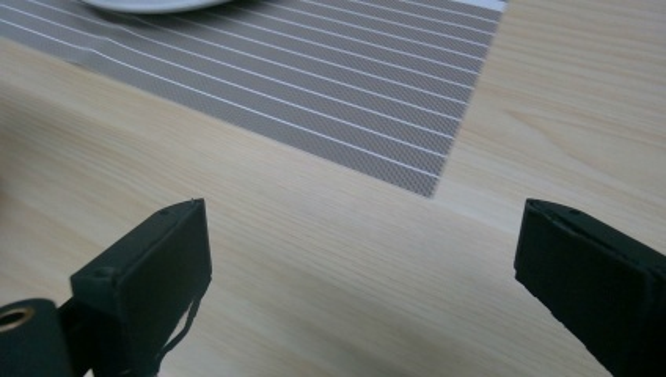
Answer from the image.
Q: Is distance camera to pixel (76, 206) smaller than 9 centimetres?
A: nope
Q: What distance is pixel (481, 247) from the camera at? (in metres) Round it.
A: 0.14 metres
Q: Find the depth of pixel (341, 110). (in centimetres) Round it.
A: 18 centimetres
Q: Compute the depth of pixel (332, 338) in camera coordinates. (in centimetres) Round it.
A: 13 centimetres
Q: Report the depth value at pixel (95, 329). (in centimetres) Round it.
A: 6 centimetres
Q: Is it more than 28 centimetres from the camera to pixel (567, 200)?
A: nope
